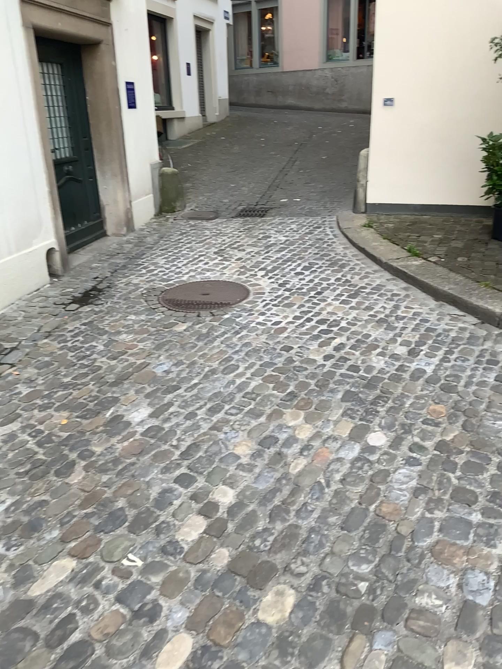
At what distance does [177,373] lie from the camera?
315 centimetres

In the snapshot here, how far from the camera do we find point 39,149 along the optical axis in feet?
14.9

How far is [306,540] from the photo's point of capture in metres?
1.95

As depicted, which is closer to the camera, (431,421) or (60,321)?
(431,421)

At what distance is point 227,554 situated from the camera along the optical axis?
191 centimetres

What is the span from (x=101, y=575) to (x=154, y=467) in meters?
0.57

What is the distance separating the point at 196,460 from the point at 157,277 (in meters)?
2.62

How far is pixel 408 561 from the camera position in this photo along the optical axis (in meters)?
1.84

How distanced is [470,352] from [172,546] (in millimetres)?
2139

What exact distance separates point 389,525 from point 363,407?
2.63 feet

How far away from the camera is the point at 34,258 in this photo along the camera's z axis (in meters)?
4.43

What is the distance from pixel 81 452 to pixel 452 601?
5.29ft

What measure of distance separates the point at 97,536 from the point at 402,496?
45.3 inches

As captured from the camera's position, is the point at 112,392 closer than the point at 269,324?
Yes

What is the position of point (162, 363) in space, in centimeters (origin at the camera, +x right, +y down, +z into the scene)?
(-52, 21, 328)

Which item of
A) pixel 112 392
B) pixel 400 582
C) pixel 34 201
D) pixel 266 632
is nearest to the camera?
pixel 266 632

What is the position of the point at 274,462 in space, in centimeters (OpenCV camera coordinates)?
(10, 58, 237)

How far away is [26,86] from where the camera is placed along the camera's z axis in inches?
168

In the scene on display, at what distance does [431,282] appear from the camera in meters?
4.31

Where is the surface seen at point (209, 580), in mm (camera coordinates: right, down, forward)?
(-132, 821, 1805)

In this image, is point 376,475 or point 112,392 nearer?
point 376,475

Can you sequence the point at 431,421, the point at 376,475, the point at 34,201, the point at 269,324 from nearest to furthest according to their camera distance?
the point at 376,475, the point at 431,421, the point at 269,324, the point at 34,201

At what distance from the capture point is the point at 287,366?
3.17 m
